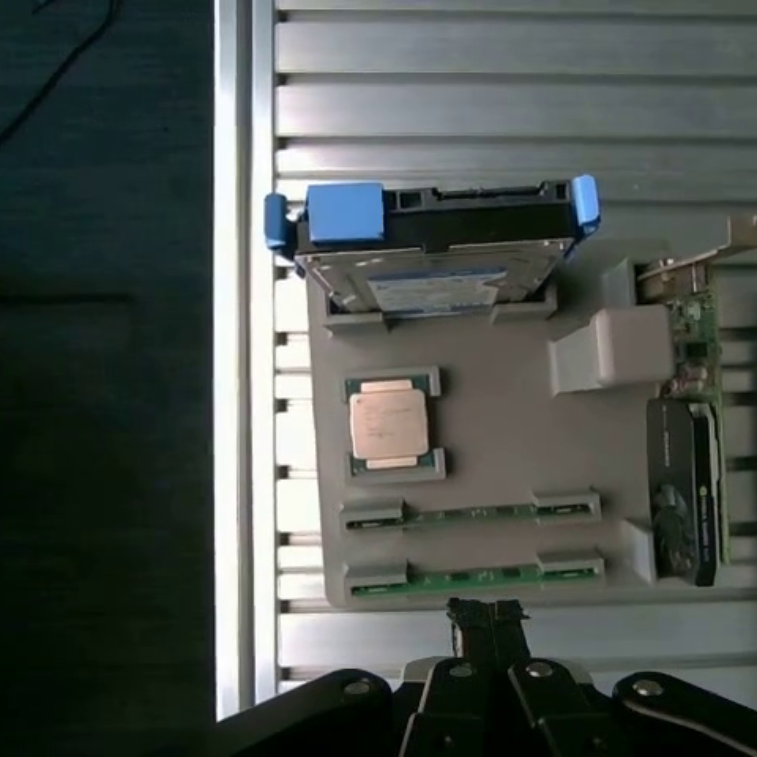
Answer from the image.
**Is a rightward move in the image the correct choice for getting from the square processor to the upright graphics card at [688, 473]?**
yes

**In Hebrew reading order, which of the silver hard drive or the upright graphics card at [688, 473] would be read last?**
the silver hard drive

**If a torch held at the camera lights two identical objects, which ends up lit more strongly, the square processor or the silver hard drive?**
the silver hard drive

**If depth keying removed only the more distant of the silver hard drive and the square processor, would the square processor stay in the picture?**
no

